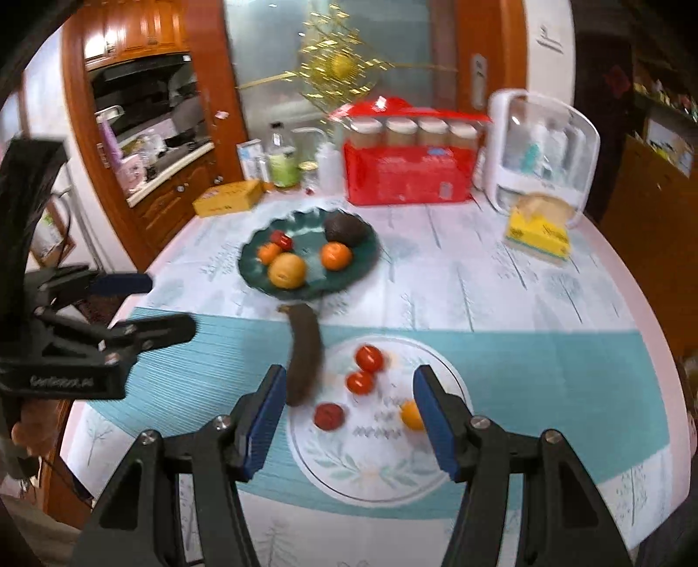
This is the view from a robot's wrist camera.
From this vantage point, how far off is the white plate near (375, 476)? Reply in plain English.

22.1 centimeters.

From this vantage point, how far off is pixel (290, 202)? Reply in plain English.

62.3 centimeters.

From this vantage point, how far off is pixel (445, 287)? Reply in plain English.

38.4 centimeters.

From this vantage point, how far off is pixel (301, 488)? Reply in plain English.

21.6 centimeters.

